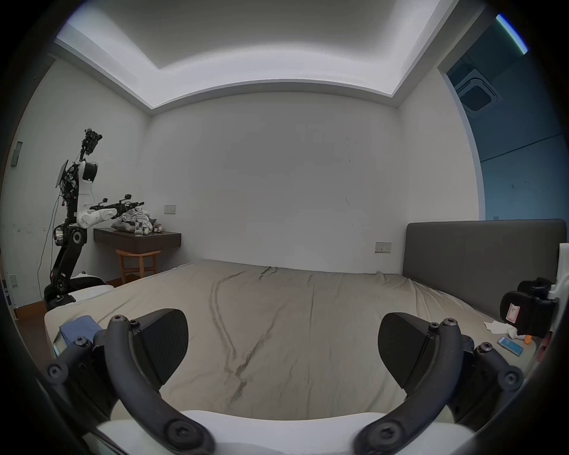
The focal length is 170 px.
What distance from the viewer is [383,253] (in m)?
1.406

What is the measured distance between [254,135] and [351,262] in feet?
4.990

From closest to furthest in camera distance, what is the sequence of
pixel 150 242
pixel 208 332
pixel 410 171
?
pixel 208 332, pixel 150 242, pixel 410 171

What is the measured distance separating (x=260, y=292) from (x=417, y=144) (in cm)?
186.9

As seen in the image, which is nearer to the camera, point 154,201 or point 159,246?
point 159,246

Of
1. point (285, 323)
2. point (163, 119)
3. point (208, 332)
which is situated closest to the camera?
point (208, 332)

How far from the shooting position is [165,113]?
1.564 meters

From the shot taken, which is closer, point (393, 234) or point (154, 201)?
point (393, 234)

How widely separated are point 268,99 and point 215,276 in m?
1.796

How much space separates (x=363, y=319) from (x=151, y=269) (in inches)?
68.03

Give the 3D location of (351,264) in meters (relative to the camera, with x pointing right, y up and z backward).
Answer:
(0.609, -0.328, -1.432)

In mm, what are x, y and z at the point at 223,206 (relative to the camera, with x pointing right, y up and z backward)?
(-570, 200, -1507)

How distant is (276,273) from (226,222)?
0.662 meters

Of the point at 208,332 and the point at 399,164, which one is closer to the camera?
the point at 208,332

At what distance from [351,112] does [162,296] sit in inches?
85.69

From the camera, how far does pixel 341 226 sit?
1435mm

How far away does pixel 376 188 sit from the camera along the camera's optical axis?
140.6 cm

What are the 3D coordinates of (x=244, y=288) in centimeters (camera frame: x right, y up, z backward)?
(-23.7, -35.9, -93.7)

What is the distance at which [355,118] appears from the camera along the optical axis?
55.49 inches

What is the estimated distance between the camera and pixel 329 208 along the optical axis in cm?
144.1

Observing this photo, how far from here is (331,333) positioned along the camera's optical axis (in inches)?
21.53

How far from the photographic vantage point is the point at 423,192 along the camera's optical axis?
45.89 inches

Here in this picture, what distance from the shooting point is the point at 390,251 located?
1400mm
